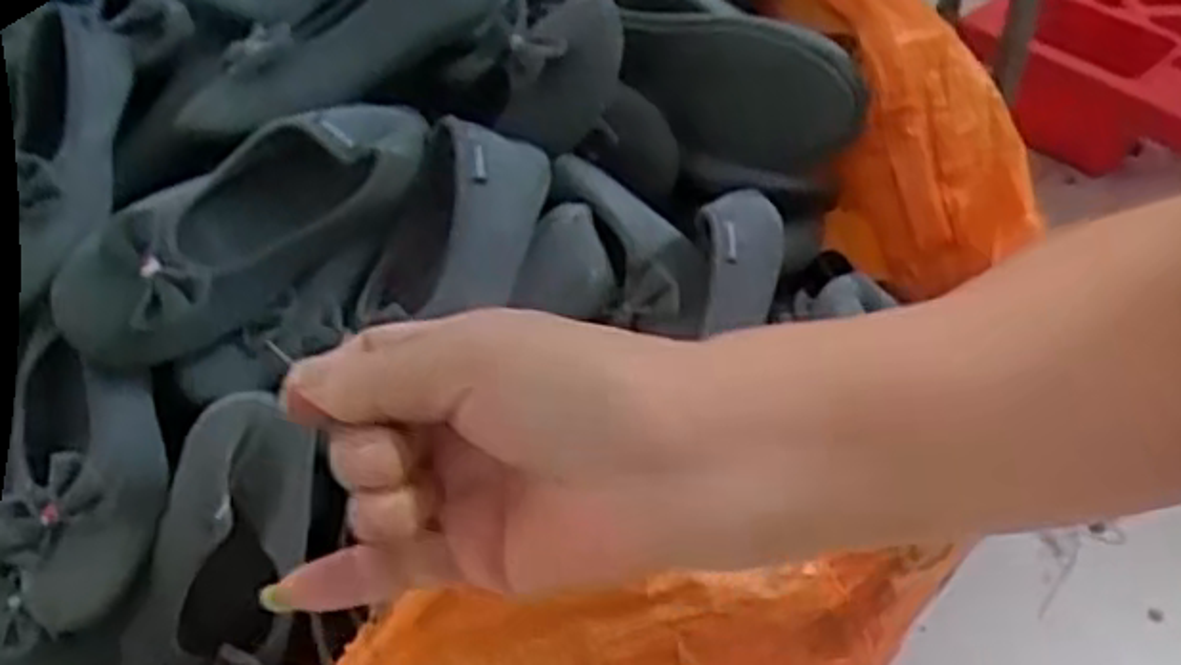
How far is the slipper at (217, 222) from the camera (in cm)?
71.1
